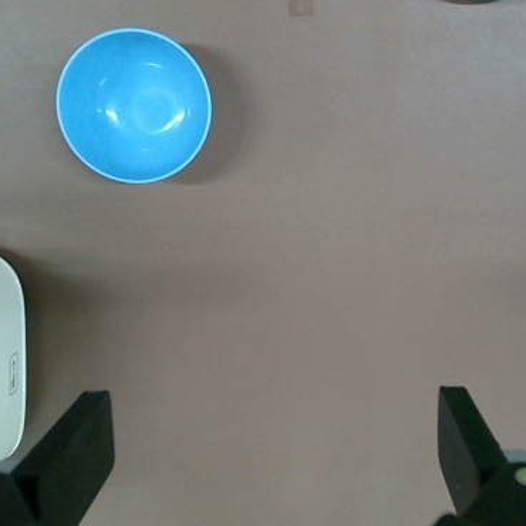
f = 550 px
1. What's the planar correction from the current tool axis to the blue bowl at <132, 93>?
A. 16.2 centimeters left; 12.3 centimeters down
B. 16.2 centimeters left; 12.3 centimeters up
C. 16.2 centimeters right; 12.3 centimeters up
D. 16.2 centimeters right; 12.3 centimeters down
B
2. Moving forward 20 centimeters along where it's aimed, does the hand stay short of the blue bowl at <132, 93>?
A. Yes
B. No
A
